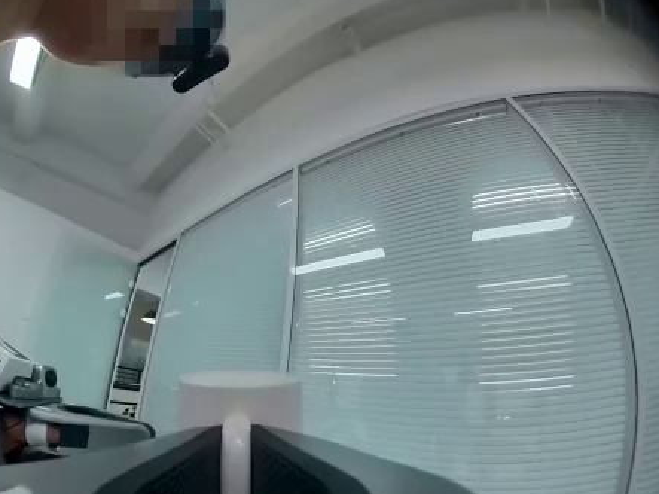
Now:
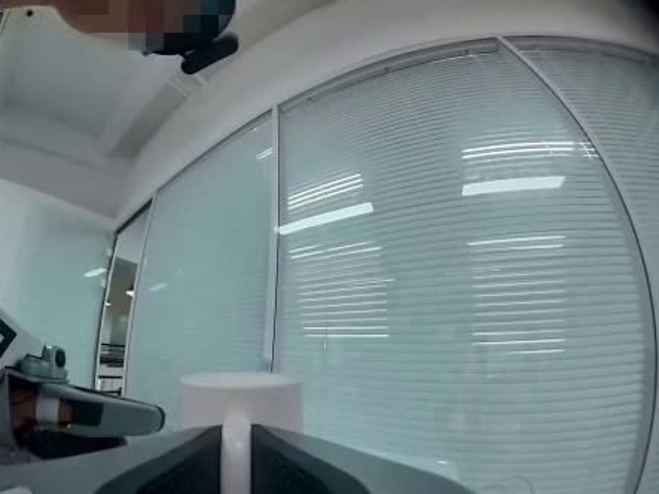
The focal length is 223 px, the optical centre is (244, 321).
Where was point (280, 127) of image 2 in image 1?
[300, 183]
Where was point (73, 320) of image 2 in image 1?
[91, 344]
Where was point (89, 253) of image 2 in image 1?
[112, 283]
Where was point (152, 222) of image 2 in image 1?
[176, 261]
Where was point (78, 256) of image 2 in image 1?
[101, 285]
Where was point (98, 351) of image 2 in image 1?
[113, 375]
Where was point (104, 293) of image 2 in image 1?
[124, 321]
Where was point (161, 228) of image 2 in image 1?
[184, 272]
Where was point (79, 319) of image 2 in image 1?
[98, 346]
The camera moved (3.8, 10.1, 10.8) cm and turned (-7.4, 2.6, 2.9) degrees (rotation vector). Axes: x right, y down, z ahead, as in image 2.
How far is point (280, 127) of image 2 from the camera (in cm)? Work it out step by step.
In image 1: (300, 183)
Lens distortion: too large to triangulate
Estimated depth ≈ 90.4 cm
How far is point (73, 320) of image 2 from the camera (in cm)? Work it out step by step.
In image 1: (91, 344)
Lens distortion: too large to triangulate
Estimated depth ≈ 206.3 cm
